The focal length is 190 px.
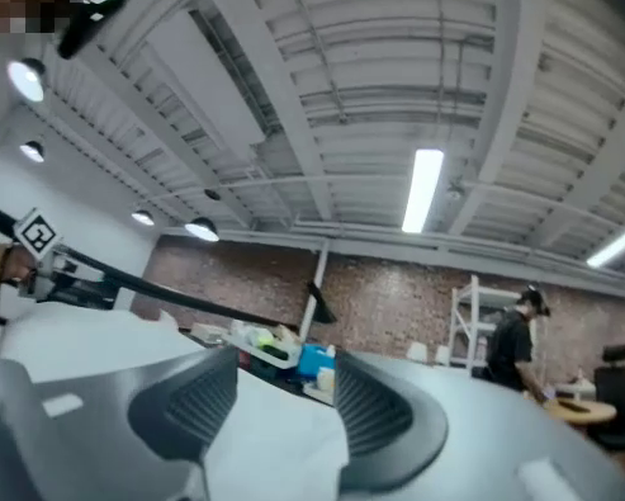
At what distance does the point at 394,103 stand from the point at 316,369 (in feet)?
7.301

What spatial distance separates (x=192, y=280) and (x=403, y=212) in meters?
4.592

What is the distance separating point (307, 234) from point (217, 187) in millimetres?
1811

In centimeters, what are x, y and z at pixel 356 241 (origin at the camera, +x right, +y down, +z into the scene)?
(78.0, -15.8, 336.2)

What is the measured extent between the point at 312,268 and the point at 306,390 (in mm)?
2679

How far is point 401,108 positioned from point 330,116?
709mm

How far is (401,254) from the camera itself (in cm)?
308.1

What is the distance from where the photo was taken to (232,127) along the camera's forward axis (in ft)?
5.677

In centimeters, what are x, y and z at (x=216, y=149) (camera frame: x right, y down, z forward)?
(-140.4, -155.8, 247.4)

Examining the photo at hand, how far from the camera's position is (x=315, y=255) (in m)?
3.470

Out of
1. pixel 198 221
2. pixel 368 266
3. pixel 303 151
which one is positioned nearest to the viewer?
pixel 303 151

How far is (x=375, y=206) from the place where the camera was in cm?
292.9

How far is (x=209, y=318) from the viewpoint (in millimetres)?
3291

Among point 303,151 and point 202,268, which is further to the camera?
point 202,268

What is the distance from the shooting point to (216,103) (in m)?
1.470

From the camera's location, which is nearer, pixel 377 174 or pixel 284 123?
pixel 284 123

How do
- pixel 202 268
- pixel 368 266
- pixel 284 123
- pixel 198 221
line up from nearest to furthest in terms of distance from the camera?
pixel 284 123, pixel 198 221, pixel 368 266, pixel 202 268

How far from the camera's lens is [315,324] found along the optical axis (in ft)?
9.660

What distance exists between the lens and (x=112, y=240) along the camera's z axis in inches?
138.18

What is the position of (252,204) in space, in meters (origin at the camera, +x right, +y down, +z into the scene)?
(-1.194, -0.944, 3.710)

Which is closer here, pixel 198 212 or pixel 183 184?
pixel 183 184

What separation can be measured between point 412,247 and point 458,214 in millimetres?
1026

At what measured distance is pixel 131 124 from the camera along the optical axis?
200.5 cm
